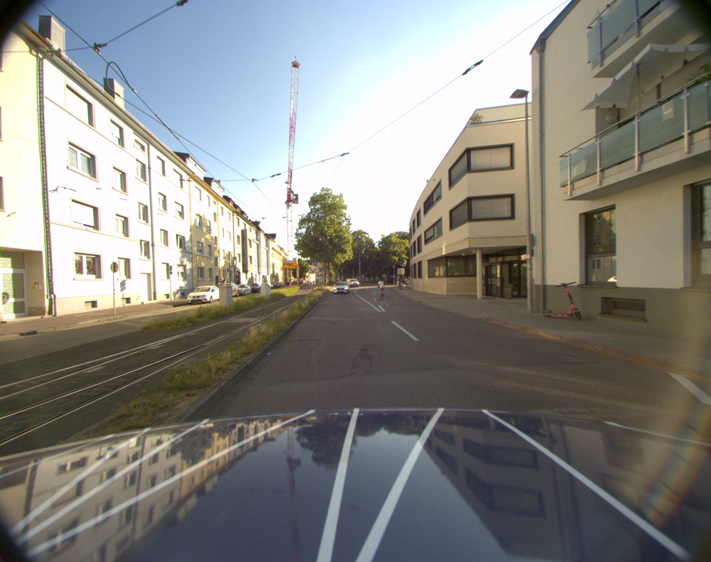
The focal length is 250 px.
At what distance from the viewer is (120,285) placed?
16.9 meters

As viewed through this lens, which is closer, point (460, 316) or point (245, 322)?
point (460, 316)

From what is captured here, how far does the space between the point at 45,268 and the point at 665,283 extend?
23540 millimetres

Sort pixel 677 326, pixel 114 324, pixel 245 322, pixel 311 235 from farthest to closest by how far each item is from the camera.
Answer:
pixel 311 235 → pixel 114 324 → pixel 245 322 → pixel 677 326

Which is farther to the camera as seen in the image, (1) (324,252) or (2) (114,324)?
(1) (324,252)

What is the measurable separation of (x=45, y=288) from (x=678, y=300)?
77.4ft

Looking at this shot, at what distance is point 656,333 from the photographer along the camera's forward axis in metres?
5.93

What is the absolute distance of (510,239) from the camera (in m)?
15.0

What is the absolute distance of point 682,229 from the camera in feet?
18.7

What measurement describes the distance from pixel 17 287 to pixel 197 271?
53.4 ft

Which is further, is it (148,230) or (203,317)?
(148,230)

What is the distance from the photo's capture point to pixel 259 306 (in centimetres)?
1733

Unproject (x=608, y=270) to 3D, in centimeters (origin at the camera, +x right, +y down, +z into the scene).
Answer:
(764, -41, 758)

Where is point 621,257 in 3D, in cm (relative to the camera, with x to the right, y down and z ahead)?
(736, -73, 693)

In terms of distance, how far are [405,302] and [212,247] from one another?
2786cm

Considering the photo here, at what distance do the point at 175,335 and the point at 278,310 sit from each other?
6.75 metres

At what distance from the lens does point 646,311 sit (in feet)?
21.2

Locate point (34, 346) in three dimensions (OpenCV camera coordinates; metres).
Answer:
(-9.71, 1.89, 7.53)

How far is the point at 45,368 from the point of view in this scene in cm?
511

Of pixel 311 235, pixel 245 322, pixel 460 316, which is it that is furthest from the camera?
pixel 311 235

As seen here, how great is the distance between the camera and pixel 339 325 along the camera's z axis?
9.57 meters

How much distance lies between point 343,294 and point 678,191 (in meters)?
25.3

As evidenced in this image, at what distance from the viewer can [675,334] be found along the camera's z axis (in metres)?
5.71
